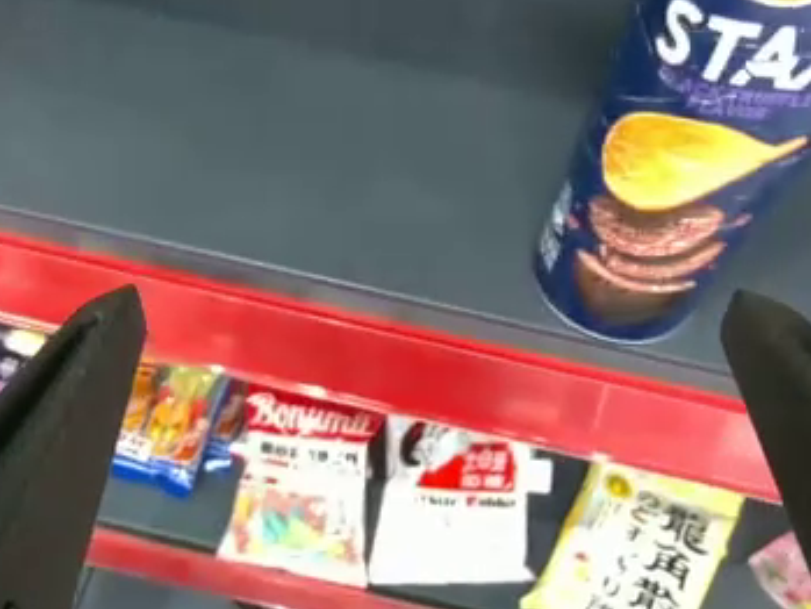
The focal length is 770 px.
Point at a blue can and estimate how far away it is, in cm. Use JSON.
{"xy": [747, 108], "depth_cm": 19.2}
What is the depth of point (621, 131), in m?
0.220
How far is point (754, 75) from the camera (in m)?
0.184
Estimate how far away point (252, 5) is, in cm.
38.4
